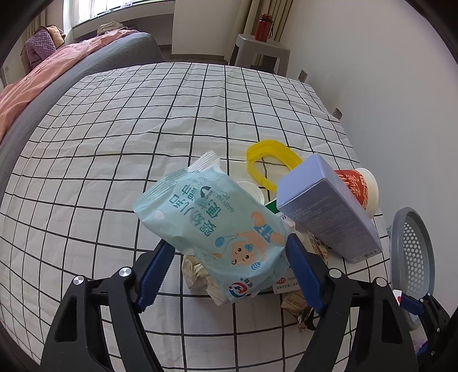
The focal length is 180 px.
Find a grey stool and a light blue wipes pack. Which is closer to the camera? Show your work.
Grey stool: pixel (248, 47), depth ~ 65.6 cm
Light blue wipes pack: pixel (196, 208), depth ~ 9.3 cm
Compare the depths: 9.3 < 65.6
Closer to the camera: light blue wipes pack
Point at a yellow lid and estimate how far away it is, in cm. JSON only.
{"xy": [266, 147], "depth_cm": 22.6}
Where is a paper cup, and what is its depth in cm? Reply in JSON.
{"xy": [358, 180], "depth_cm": 15.6}
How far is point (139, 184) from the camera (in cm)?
17.8
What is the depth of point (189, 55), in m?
1.392
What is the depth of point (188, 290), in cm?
13.7
